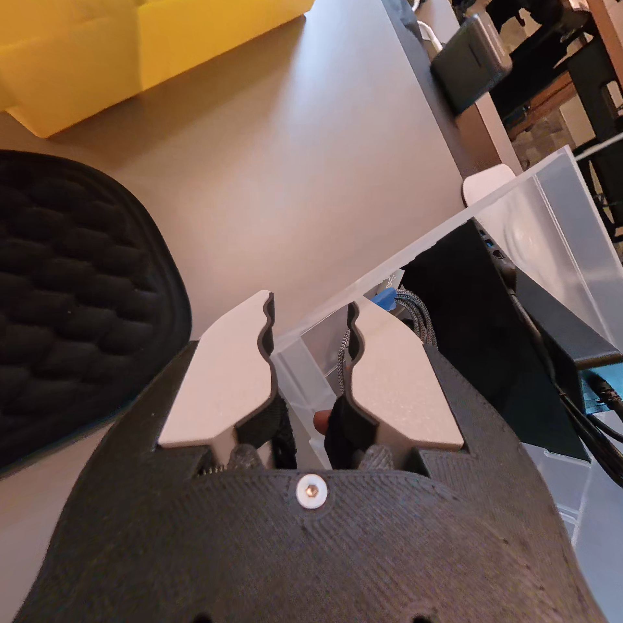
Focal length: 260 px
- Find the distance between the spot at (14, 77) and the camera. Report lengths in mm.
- I'd say 101mm.
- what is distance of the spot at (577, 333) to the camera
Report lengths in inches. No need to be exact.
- The camera is 6in from the spot at (577, 333).
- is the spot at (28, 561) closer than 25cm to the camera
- Yes.
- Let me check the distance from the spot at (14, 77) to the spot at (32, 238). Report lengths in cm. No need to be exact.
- Around 6cm.
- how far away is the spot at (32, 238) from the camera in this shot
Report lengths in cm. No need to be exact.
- The depth is 11cm.
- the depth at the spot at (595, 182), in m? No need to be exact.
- Looks like 1.38m.
